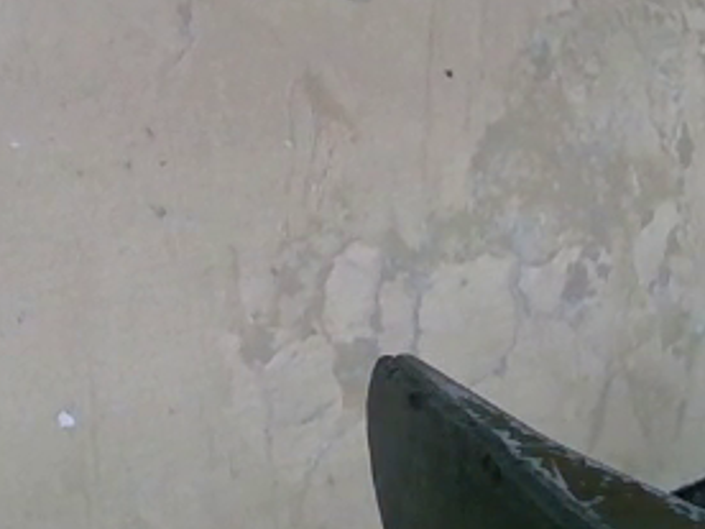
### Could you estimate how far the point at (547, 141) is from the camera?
0.524 meters

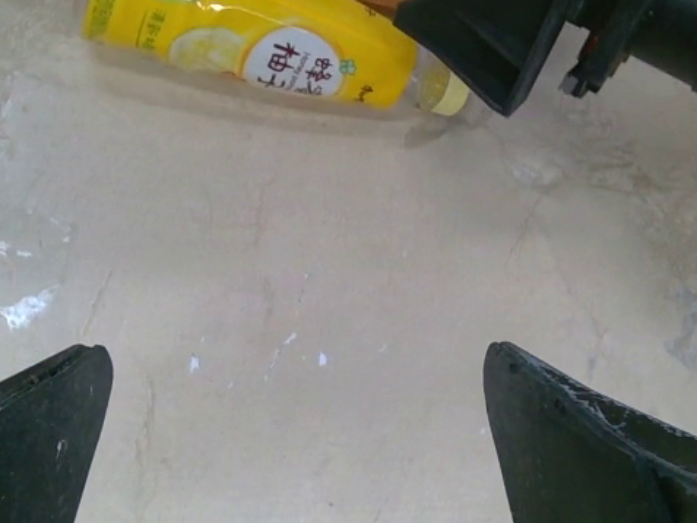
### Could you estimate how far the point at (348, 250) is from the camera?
0.369 meters

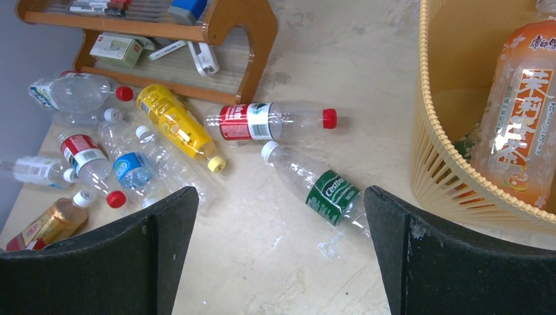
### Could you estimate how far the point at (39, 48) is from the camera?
0.672 meters

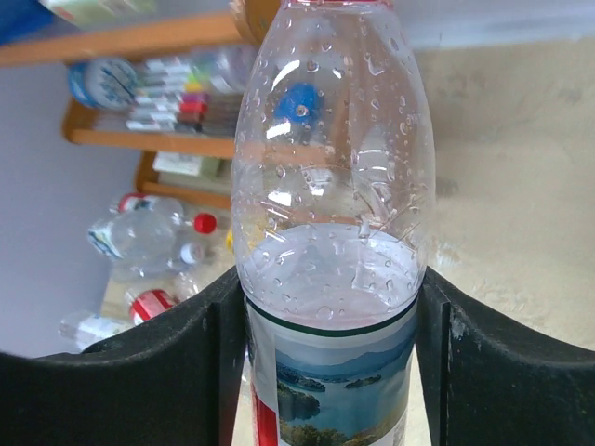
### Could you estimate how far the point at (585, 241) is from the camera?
0.365 meters

